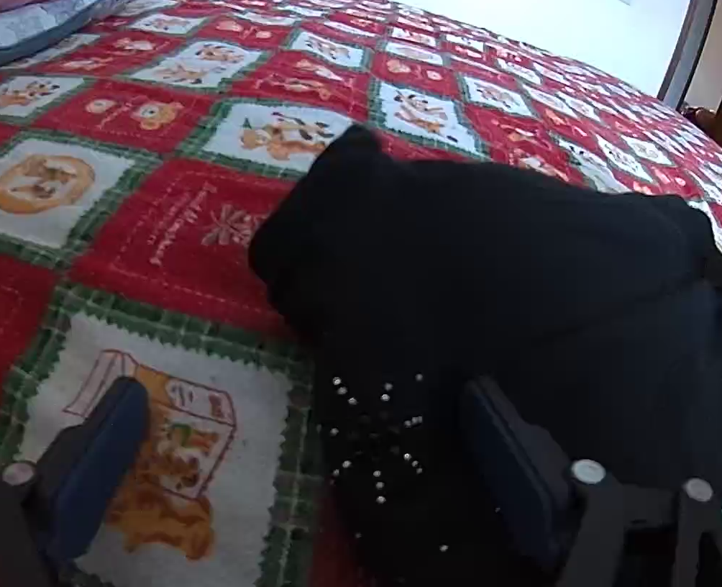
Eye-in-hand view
Q: Does pixel (26, 385) appear closer to the camera than pixel (51, 16) in this picture?
[1] Yes [2] No
A: 1
Q: What's the camera's distance to the black pants at pixel (493, 291)?
[1] 28 millimetres [2] 126 millimetres [3] 265 millimetres [4] 60 millimetres
A: 2
Q: Tell me the distance between the camera and pixel (360, 105).
[1] 142 millimetres [2] 32 millimetres [3] 298 millimetres [4] 68 millimetres
A: 3
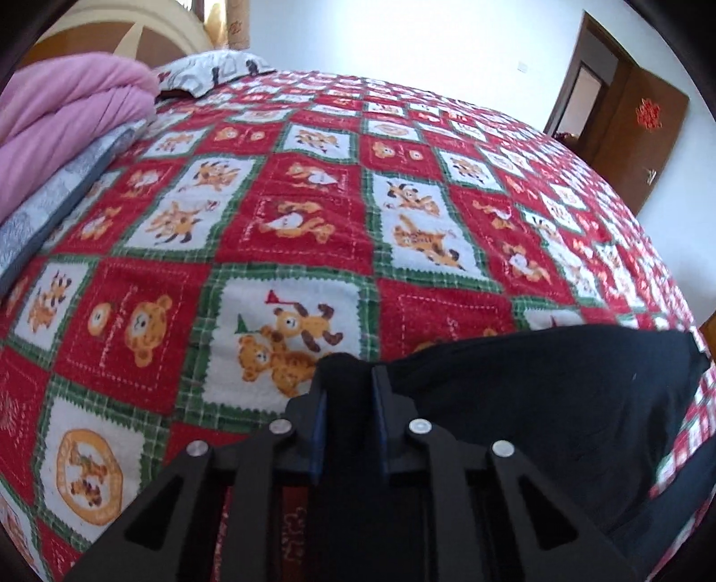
Q: Does the bed at pixel (291, 188) appear closer to the camera than the black pants at pixel (537, 394) in this picture?
[1] No [2] Yes
A: 1
Q: What's the camera's distance to pixel (504, 469)?
[1] 54 millimetres [2] 149 millimetres [3] 90 millimetres [4] 249 millimetres
A: 1
Q: Tell me the distance between the camera and pixel (322, 297).
[1] 261 millimetres [2] 140 millimetres
A: 2
